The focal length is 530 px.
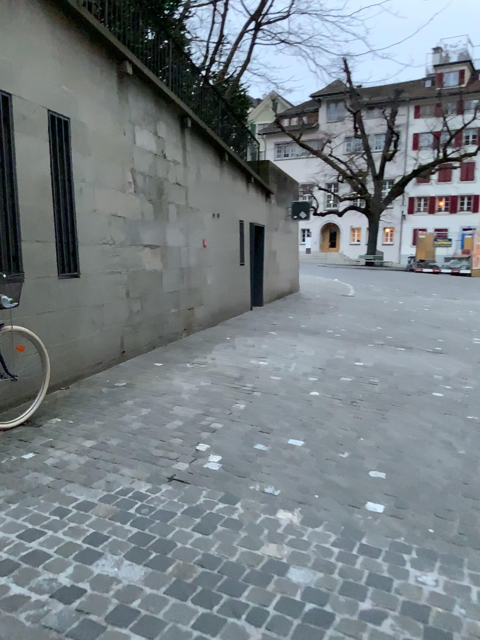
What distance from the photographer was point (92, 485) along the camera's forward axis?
2.82m

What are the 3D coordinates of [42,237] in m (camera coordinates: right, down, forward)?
(-1.65, -0.63, 4.43)

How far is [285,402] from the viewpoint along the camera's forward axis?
452 centimetres

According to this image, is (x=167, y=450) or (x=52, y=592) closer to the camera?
(x=52, y=592)

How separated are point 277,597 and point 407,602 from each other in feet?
1.62

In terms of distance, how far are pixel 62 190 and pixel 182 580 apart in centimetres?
370

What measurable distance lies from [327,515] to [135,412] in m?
1.87

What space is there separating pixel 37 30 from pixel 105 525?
161 inches

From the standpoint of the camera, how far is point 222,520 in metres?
2.55

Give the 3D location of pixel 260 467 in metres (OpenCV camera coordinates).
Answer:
(0.13, 0.93, 3.17)

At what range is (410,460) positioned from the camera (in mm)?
3416

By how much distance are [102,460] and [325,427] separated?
1.66 metres

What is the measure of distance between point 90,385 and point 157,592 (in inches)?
114

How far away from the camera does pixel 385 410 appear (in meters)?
4.44

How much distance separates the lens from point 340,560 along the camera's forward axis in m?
2.27

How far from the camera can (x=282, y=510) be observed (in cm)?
268

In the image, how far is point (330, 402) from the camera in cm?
458

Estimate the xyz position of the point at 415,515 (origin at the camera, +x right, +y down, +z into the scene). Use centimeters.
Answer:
(90, 103, 271)

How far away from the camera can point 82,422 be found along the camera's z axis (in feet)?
12.3
